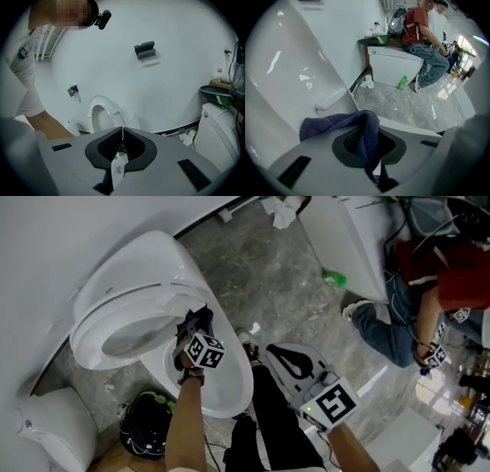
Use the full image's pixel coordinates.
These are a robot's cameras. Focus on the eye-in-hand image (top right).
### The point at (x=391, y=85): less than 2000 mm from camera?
yes

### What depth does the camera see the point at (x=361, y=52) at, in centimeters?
80.4 cm

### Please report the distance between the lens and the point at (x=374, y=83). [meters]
0.902 m

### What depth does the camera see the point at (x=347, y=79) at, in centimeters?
68.2 cm

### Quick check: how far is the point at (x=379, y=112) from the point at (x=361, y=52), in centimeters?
93.4 cm

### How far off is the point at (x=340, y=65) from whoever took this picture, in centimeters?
50.6 cm

